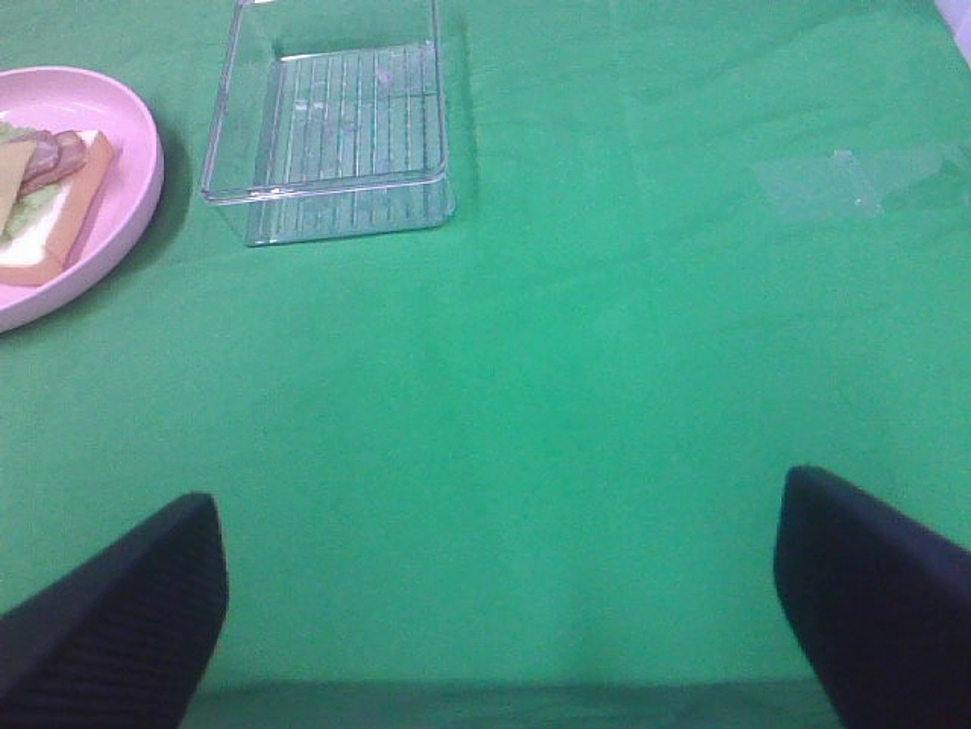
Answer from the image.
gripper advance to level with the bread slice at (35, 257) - 30.8 centimeters
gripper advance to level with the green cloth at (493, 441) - 21.7 centimeters
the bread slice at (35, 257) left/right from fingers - left by 23.8 centimeters
